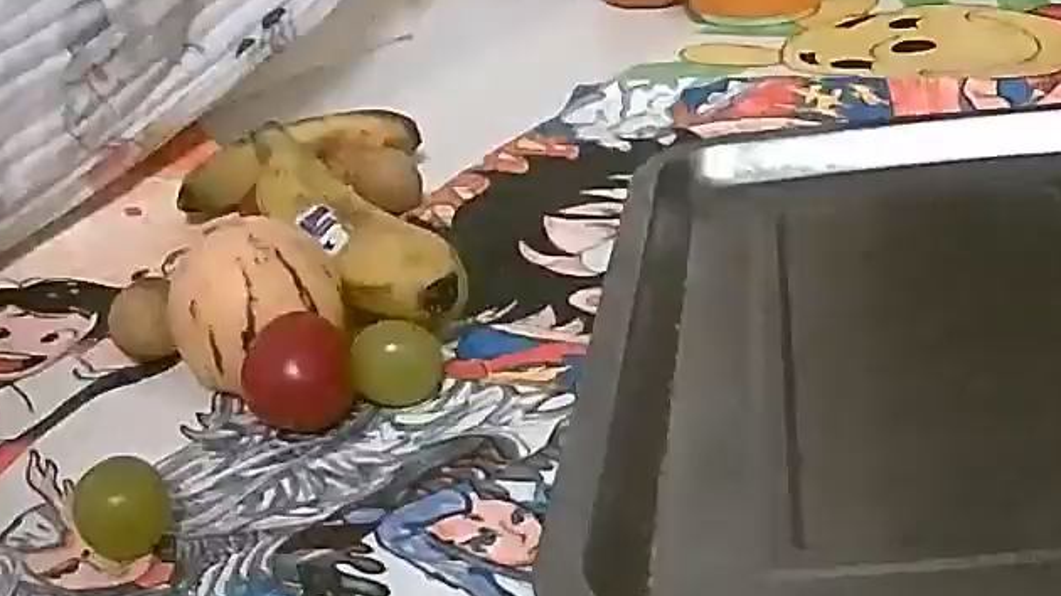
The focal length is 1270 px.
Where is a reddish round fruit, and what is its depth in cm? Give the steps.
Position in the image: (298, 359)
Edge pixels: (296, 312), (296, 431)
Size in pixels = 431 - 312 = 119 px
True size: about 3.3 cm
Depth = focal length * true size / size in pixels = 1270 * 3.3 / 119 = 35.2 cm
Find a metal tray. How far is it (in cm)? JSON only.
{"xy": [972, 383], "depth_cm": 32.5}
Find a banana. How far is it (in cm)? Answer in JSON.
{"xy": [401, 268], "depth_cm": 36.2}
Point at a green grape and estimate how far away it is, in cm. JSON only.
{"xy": [122, 512], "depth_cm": 29.5}
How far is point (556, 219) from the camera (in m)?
0.46
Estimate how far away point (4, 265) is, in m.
0.47
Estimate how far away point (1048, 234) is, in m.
0.39
